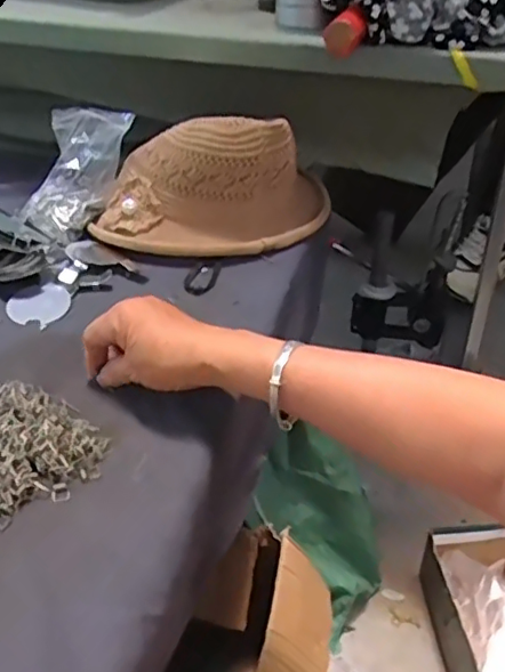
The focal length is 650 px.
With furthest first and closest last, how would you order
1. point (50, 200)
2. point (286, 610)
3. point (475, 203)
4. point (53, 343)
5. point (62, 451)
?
point (475, 203) > point (50, 200) > point (286, 610) > point (53, 343) > point (62, 451)

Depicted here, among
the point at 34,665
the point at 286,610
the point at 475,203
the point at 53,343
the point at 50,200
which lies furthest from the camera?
the point at 475,203

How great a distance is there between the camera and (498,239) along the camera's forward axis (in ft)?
3.028

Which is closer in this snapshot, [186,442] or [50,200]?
[186,442]

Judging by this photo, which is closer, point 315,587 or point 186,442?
point 186,442

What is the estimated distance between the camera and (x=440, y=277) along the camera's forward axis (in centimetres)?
107.2

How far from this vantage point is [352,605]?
85.1 centimetres

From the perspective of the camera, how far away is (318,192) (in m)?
0.765

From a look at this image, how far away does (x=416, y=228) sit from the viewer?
1.795 meters

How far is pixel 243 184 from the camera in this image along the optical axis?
65.5 cm

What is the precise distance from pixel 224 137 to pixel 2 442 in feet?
1.152

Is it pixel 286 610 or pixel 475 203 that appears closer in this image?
pixel 286 610

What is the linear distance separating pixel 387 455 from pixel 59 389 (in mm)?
267

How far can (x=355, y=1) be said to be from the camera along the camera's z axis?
621 millimetres

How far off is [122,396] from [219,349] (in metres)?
0.110

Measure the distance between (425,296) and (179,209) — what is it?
56.3cm

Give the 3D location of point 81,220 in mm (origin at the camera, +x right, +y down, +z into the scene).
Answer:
(-178, -119, 694)

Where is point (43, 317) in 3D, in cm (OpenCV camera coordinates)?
(-18.6, -1.6, 59.0)

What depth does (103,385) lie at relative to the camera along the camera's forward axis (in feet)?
1.662

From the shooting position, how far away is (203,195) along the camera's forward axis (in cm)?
66.3

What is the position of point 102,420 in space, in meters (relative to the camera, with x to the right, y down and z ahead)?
(-0.111, 0.063, 0.483)

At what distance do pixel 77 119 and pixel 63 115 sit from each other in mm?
21

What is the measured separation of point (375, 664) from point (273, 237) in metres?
0.566
